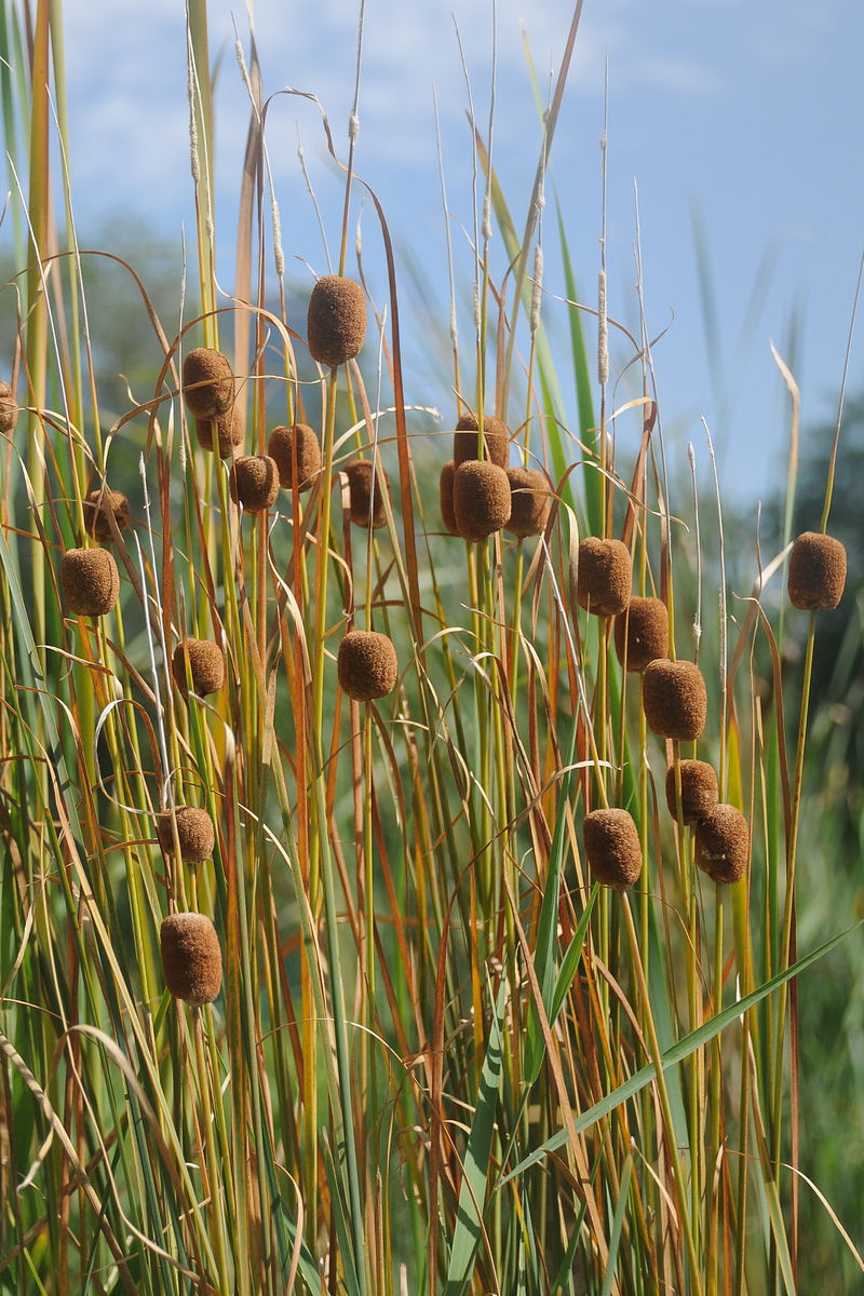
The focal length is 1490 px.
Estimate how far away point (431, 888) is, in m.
0.794
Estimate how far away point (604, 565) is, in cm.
65.6
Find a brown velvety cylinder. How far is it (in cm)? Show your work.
Position in the image: (336, 320)
Edge pixels: (332, 365), (339, 274)
Apparent size = √((339 − 332)² + (365 − 274)²) = 91 px
True size ≈ 3.8 cm
Depth = focal length × true size ÷ apparent size = 1490 × 3.8 ÷ 91 = 62.2 cm
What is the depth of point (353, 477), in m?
0.815
